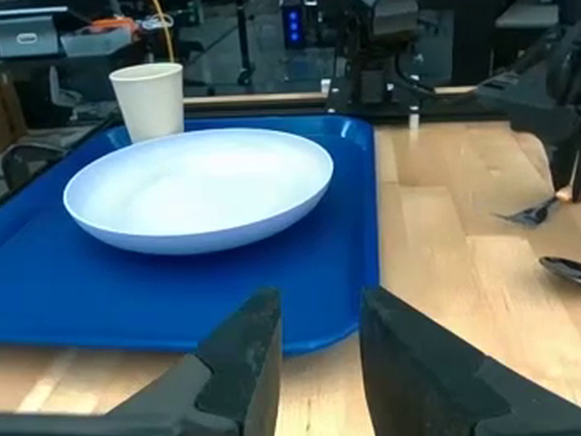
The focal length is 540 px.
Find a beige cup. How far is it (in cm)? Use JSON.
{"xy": [148, 84], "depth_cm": 60.1}
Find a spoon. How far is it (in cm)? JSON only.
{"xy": [578, 272], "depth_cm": 37.1}
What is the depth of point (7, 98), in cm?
347.3
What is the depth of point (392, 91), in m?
0.711
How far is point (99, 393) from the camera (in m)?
0.320
